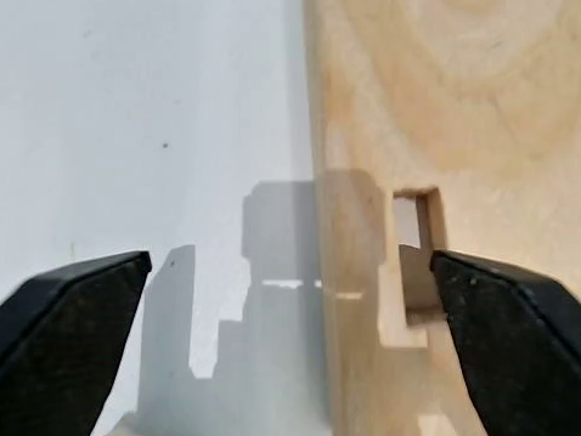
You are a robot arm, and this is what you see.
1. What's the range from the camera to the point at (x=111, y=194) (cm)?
13.5
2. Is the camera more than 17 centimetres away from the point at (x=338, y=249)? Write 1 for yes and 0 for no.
0
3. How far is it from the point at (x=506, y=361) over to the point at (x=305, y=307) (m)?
0.067
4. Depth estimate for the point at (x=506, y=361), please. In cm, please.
6.7
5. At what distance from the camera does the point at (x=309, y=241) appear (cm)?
12.9
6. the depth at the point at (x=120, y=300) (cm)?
8.6
